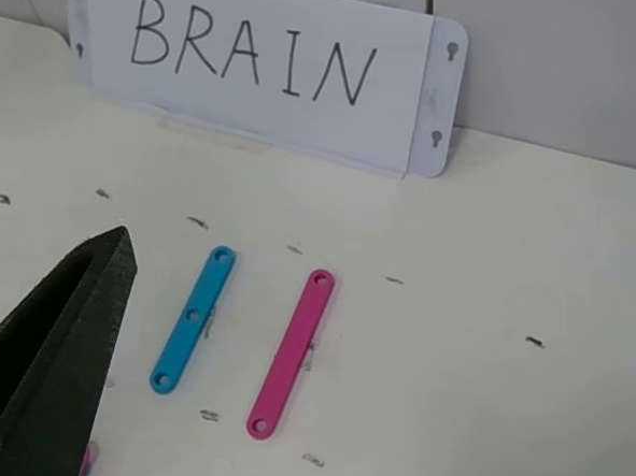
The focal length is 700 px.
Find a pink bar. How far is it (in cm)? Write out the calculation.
Pixel: (274, 393)
Edge pixels: (255, 437), (326, 271)
Apparent size = √((326 − 255)² + (437 − 271)²) = 181 px
Real size ≈ 12.8 cm
Distance = focal length × real size ÷ apparent size = 700 × 12.8 ÷ 181 = 49.5 cm
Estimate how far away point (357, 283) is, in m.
0.51
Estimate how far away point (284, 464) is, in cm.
44.6
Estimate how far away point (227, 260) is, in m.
0.52
